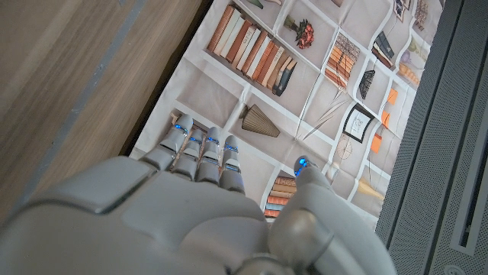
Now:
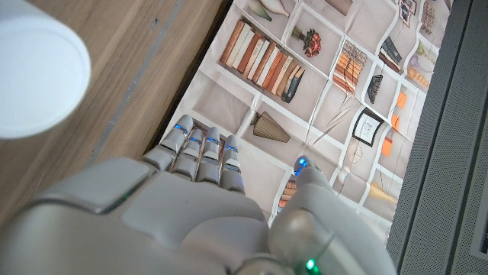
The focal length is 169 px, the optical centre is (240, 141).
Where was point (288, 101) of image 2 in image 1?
[279, 95]
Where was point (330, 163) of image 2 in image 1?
[320, 159]
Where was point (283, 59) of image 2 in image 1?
[274, 50]
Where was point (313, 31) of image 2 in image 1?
[305, 22]
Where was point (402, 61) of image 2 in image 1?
[395, 57]
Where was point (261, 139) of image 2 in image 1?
[250, 133]
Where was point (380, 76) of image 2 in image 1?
[373, 71]
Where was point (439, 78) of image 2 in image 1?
[428, 76]
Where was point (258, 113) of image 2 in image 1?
[247, 106]
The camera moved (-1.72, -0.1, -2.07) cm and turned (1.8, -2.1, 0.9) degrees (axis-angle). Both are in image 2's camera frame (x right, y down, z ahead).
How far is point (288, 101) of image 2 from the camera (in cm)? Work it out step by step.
In image 1: (279, 95)
Lens distortion: small
Without the rotation = (279, 95) rotated by (-1.8, 2.1, -0.9) degrees = (285, 100)
Shift in x = 285 − 288 = -3 px, too small to triangulate
Depth ≈ 54.6 cm
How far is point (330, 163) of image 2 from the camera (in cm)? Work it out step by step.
In image 1: (320, 159)
Lens distortion: small
Without the rotation = (320, 159) rotated by (-1.8, 2.1, -0.9) degrees = (328, 163)
Shift in x = 328 − 330 = -2 px, too small to triangulate
Depth ≈ 57.3 cm
